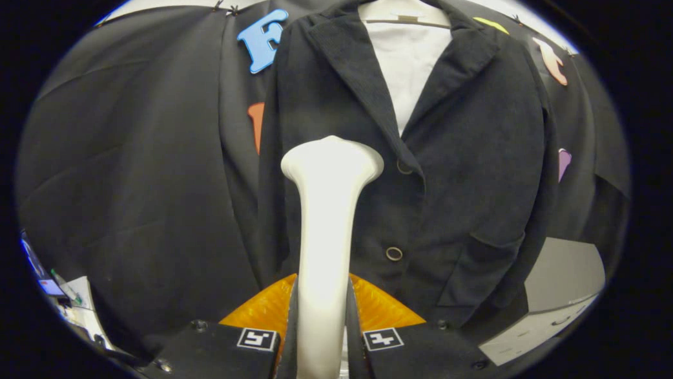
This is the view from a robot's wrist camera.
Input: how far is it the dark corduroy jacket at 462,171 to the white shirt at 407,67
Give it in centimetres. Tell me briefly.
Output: Straight line: 15.7 cm.
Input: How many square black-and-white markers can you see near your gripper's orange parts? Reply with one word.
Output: Two
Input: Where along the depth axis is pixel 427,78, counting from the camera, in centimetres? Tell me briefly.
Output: Approximately 19.5 cm.
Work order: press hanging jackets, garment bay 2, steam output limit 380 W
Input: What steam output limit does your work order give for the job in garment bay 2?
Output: The work order gives a steam output limit of 380 W.
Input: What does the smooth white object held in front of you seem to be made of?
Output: It seems to be made of plastic.
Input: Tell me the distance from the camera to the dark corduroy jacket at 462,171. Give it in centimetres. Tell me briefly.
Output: Roughly 20.6 cm from the viewpoint.
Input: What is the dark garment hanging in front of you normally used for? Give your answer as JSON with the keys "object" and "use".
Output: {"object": "jacket", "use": "worn on the upper body over other clothes"}
